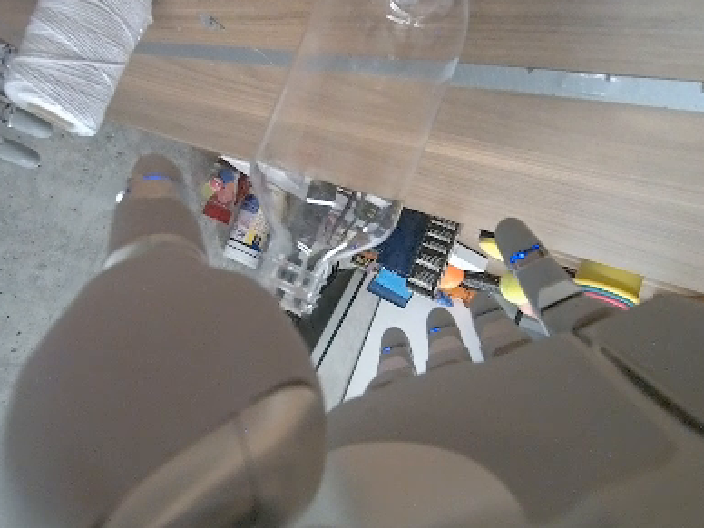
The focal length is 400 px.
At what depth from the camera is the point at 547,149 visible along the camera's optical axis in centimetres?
25.1

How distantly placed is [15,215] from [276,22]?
2.528ft

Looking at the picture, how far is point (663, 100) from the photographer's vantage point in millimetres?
179

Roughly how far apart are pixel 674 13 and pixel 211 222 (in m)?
1.123

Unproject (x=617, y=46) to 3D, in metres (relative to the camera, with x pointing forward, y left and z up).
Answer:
(0.162, -0.104, 0.079)

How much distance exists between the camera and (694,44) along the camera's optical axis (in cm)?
14.9

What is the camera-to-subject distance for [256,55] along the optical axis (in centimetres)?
28.7

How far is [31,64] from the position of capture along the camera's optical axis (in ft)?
0.699

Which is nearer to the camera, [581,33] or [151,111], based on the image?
[581,33]

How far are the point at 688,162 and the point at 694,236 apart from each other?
0.097 m

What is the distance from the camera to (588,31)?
16.1 centimetres

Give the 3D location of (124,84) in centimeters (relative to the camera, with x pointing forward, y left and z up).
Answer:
(49.5, 28.8, 20.8)

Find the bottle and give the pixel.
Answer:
(354, 80)

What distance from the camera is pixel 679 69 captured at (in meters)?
0.162

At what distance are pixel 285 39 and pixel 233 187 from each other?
78.1 cm

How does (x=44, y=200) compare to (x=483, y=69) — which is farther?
(x=44, y=200)

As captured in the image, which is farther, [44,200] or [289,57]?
[44,200]

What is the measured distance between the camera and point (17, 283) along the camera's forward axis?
0.765m
